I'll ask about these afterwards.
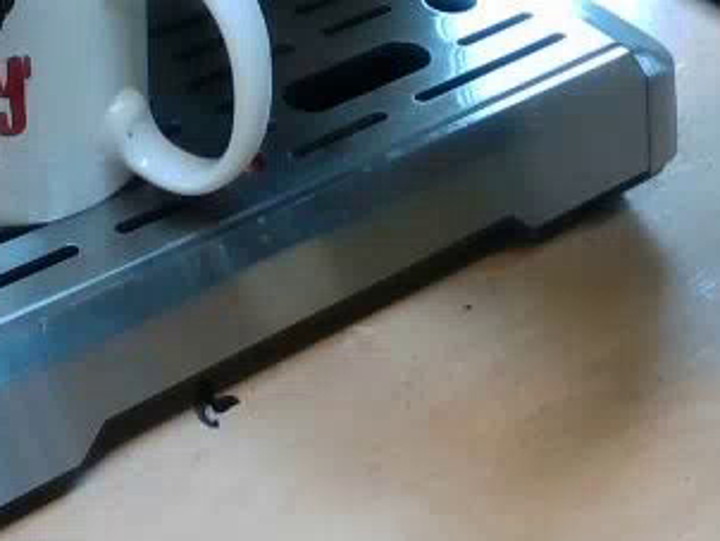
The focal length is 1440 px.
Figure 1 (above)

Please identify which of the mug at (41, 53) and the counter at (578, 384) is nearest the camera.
the mug
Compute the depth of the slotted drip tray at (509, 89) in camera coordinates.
45.5 cm
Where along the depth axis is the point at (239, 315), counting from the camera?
40.0 cm
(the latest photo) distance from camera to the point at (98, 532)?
38.7 cm
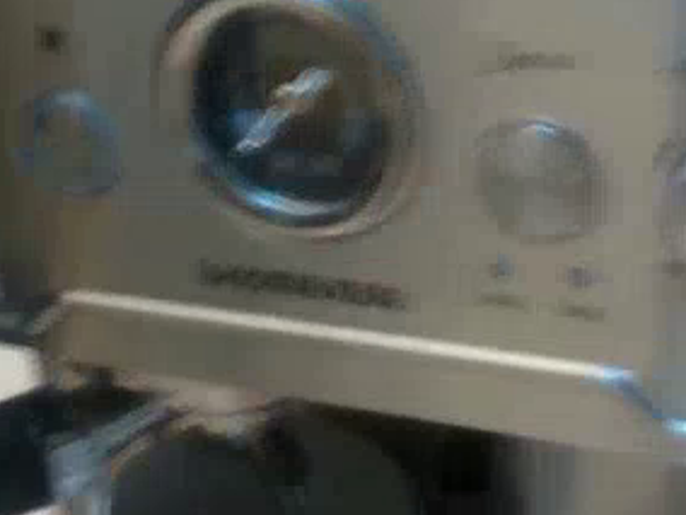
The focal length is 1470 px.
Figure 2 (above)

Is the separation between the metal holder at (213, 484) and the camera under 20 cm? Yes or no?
no
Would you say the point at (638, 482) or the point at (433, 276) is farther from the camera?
the point at (638, 482)
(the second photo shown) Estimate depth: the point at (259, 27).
24.6 cm
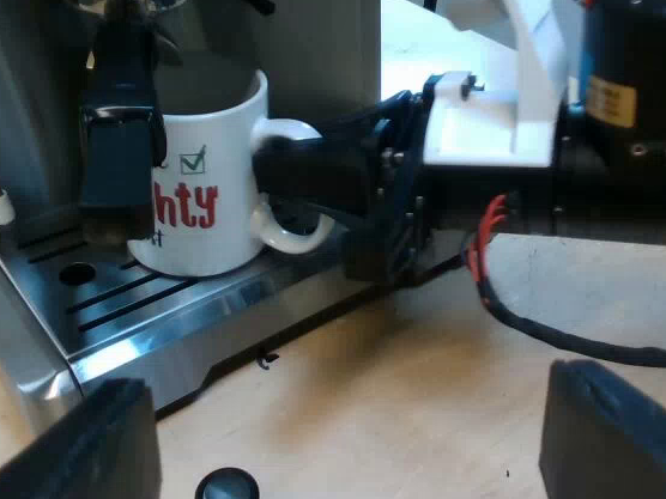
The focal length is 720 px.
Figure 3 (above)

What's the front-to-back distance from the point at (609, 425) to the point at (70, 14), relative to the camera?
26.9 cm
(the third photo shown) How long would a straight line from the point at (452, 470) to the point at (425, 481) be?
1.6 cm
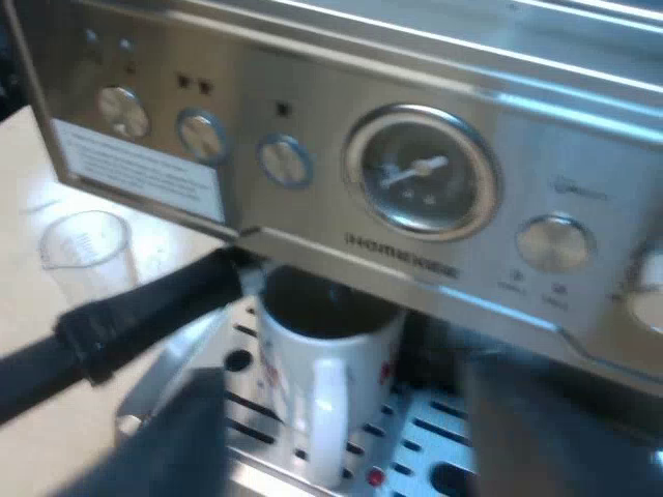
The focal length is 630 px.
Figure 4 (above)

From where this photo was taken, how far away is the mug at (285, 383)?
33.7 cm
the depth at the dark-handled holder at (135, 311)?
25.3 cm
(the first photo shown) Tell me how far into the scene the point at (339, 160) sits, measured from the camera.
42.3 cm
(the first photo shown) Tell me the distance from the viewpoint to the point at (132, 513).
39.2 cm
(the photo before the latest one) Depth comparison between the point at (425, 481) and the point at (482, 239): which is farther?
the point at (425, 481)
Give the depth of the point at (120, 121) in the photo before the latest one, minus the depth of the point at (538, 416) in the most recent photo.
14.3 cm
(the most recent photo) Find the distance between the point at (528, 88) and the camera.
15.3 cm
